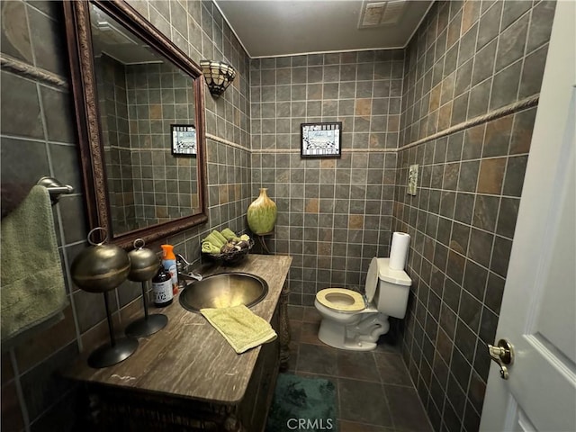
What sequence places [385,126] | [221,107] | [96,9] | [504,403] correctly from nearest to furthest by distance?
[504,403] < [96,9] < [221,107] < [385,126]

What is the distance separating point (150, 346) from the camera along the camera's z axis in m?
0.76

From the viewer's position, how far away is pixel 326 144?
2.18 m

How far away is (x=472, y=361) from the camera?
0.98 meters

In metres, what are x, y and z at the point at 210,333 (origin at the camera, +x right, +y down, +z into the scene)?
(-0.28, 0.43, 0.84)

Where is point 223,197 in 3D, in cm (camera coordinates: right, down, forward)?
(-48, -14, 173)

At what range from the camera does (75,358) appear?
711mm

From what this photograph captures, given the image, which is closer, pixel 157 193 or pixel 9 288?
pixel 9 288

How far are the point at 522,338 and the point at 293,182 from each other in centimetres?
193

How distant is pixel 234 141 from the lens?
189 cm

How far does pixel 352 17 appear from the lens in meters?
1.61

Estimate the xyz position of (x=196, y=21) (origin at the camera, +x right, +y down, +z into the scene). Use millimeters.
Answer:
(-522, -1113, 1318)

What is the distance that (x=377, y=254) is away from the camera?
7.48 ft

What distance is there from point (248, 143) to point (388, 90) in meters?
1.36

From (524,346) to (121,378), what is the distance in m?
1.03

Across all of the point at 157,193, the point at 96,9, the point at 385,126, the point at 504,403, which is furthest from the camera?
the point at 385,126

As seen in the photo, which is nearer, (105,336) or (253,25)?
(105,336)

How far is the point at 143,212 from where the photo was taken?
1.00 meters

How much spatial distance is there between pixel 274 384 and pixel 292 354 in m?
0.43

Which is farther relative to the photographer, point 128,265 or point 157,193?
point 157,193

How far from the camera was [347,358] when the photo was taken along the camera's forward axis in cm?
181

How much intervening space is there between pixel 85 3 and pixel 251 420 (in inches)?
60.7

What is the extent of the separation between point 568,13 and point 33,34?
123cm
